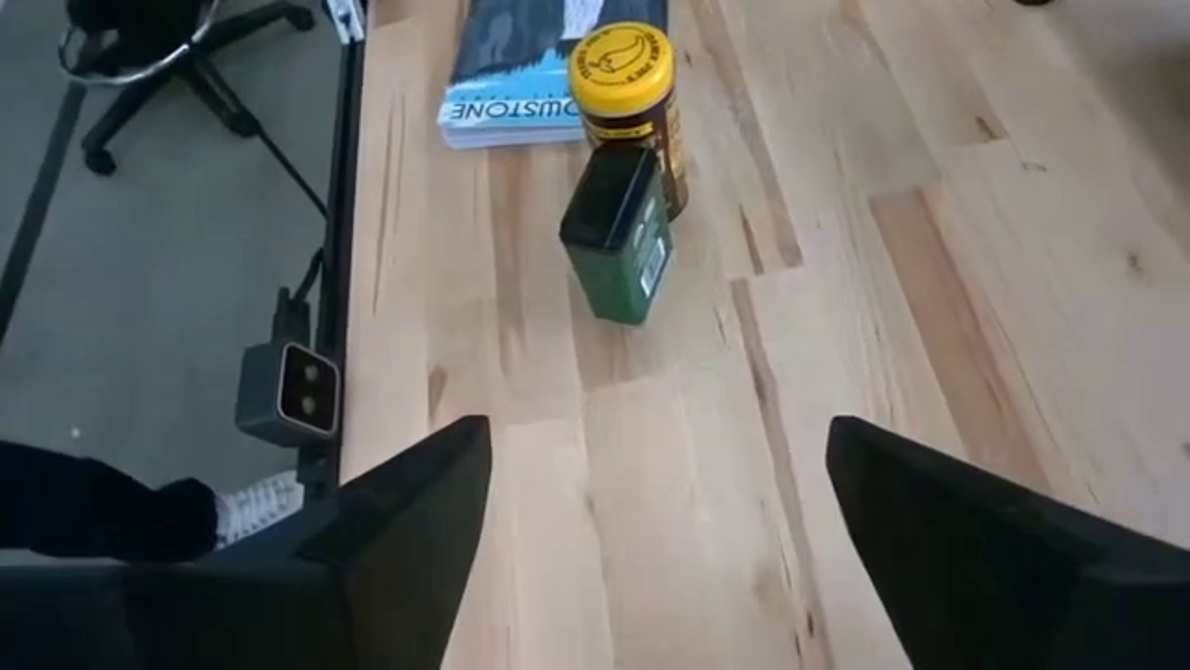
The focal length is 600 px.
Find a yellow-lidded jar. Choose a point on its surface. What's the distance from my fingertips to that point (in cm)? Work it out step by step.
Where the fingertips would meet: at (665, 441), depth ≈ 10.9 cm
Yellow-lidded jar: at (621, 58), depth ≈ 27.0 cm
Ahead = object depth − fingertip depth = 27.0 − 10.9 = 16.1 cm
Right of the fingertips ≈ -0.4 cm
Down from the fingertips ≈ -14.4 cm
Total distance = √(ahead² + right² + down²) = √(16.1² + (-0.4)² + (-14.4)²) = 21.6 cm
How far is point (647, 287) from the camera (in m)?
0.325
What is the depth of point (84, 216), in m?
1.623
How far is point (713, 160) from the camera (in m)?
0.374
